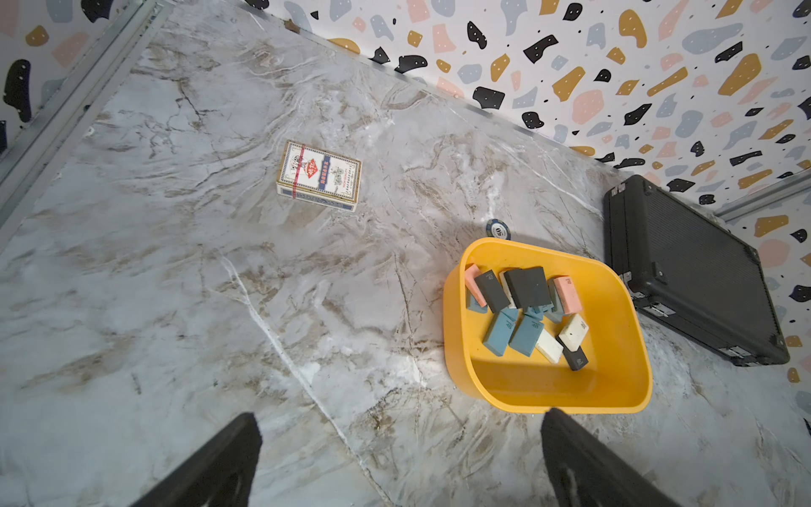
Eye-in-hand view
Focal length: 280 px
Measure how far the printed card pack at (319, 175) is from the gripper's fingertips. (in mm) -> About 285 millimetres from the printed card pack at (319, 175).
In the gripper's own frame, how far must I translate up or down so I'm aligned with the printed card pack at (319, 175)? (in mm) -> The gripper's vertical error to the printed card pack at (319, 175), expressed in its own frame, is 25 millimetres up.
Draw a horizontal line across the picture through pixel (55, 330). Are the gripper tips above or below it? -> The gripper tips appear below pixel (55, 330) in the picture.
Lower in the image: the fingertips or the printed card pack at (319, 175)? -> In the image, the fingertips appear lower than the printed card pack at (319, 175).
